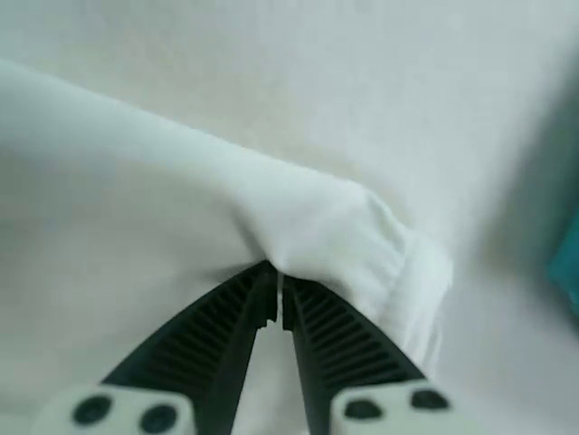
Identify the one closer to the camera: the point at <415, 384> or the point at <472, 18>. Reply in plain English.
The point at <415, 384> is the nearer one.
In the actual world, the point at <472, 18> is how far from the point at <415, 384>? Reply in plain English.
Around 99 mm.
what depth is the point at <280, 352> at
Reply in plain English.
It's about 136 mm away.
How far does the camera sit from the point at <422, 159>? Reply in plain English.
Around 124 mm.
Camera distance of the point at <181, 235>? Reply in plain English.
It's roughly 126 mm from the lens.
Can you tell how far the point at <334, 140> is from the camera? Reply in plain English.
Roughly 121 mm.
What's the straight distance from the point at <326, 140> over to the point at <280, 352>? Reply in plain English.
About 70 mm apart.
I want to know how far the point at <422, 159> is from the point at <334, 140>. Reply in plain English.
They're about 28 mm apart.
